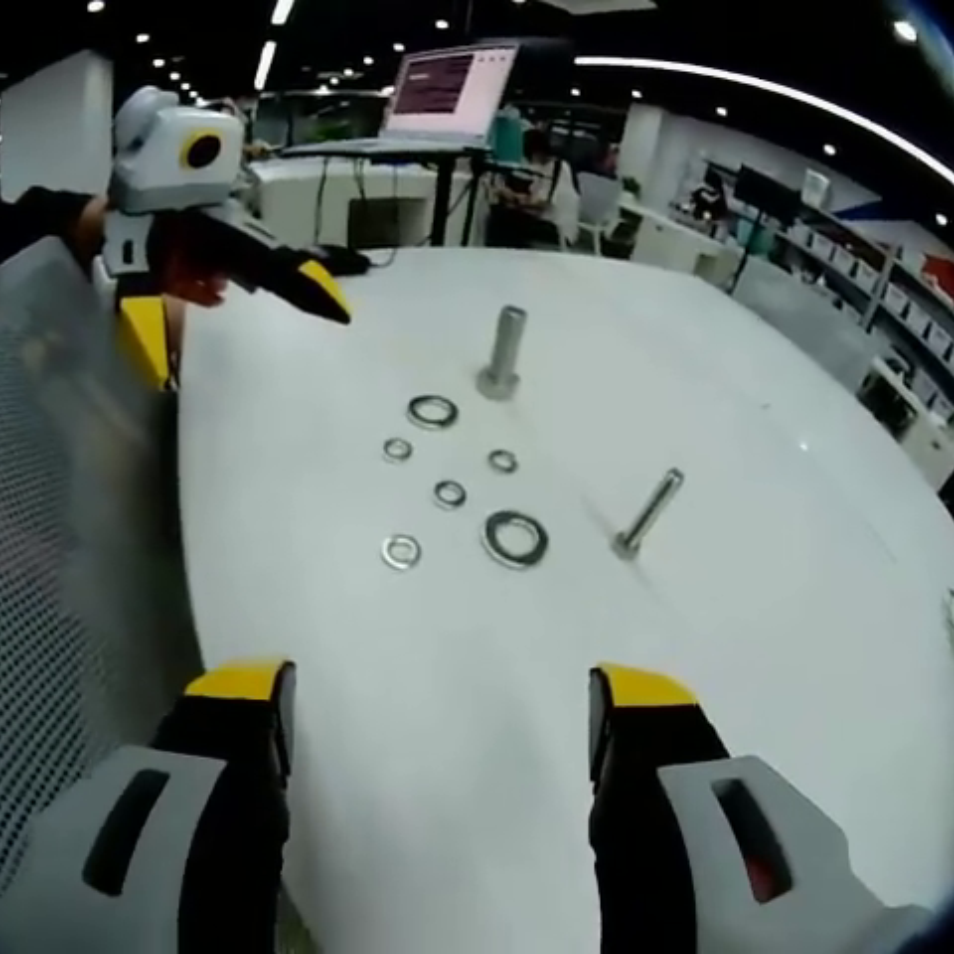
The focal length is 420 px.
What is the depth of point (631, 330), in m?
0.453
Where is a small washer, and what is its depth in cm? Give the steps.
Pixel: (434, 412)
Edges: (408, 412), (458, 412)
Size in pixels = 458 - 408 = 50 px
Actual size ≈ 3.4 cm
Depth = focal length × actual size / size in pixels = 420 × 3.4 / 50 = 28.6 cm
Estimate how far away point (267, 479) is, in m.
0.226
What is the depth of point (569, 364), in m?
0.359
